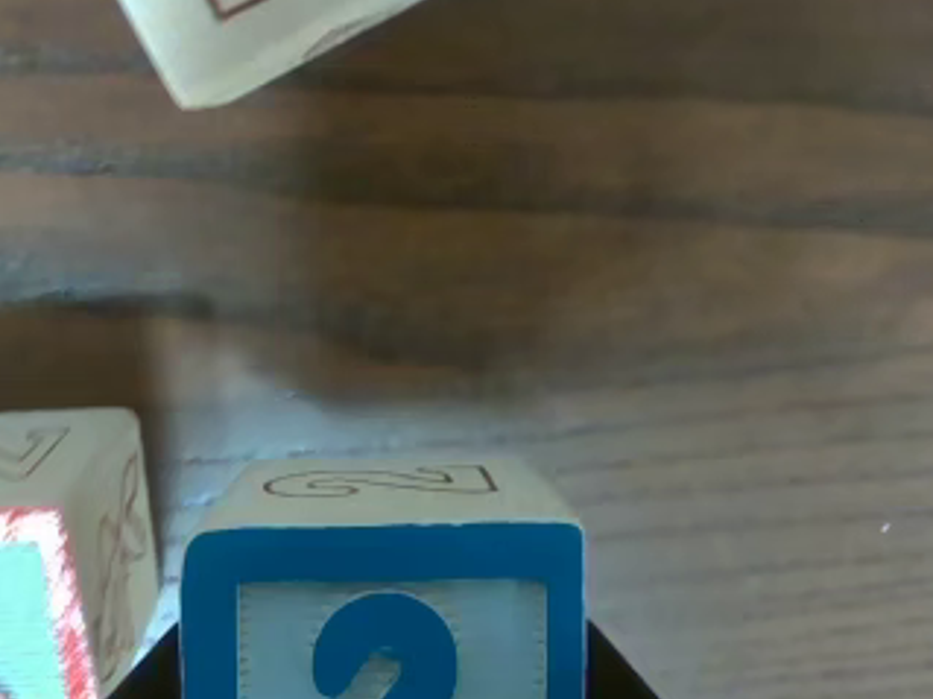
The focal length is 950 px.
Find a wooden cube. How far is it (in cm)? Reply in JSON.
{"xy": [384, 621], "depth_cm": 7.5}
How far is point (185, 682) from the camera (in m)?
0.074
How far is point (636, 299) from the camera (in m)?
0.122
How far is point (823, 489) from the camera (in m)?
0.129
